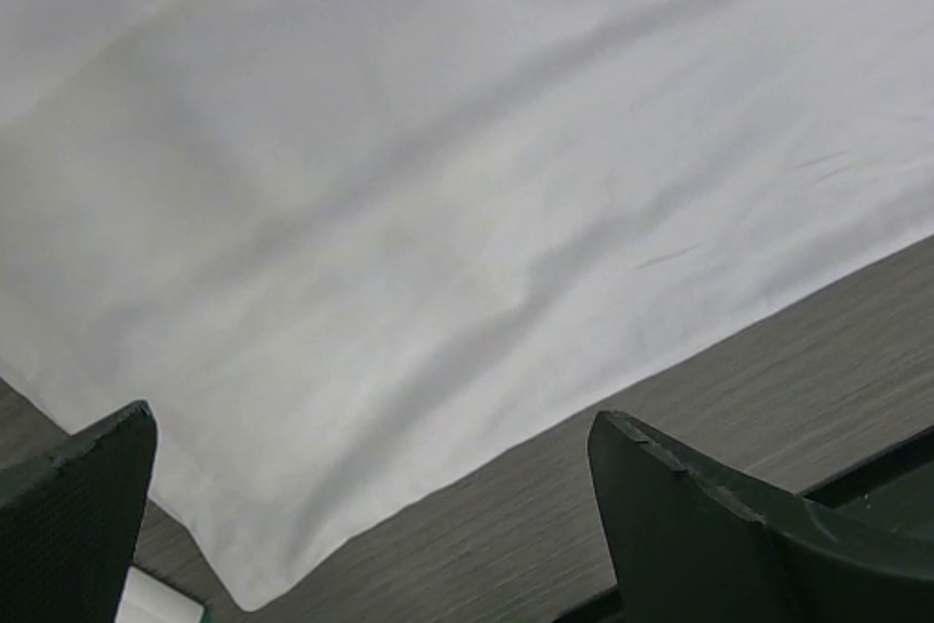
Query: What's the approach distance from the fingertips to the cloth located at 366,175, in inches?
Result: Still 3.6 in.
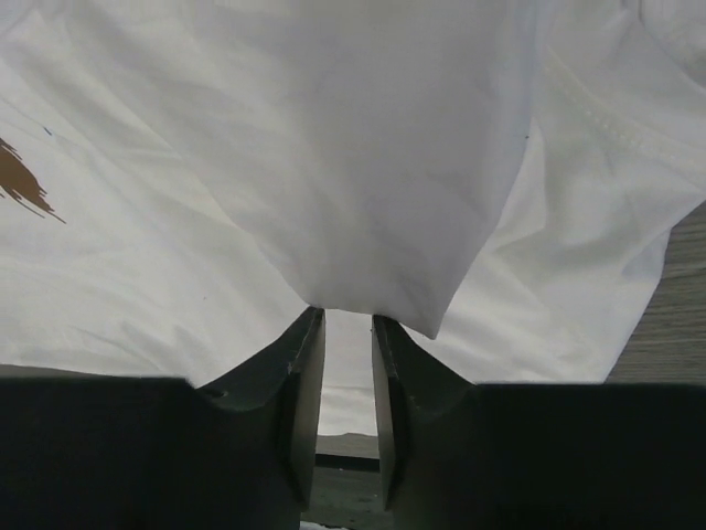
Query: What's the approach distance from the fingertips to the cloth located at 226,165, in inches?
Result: Still 1.7 in.
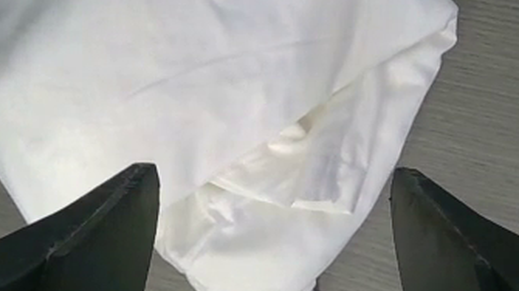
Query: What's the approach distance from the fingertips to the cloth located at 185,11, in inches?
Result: Still 5.0 in.
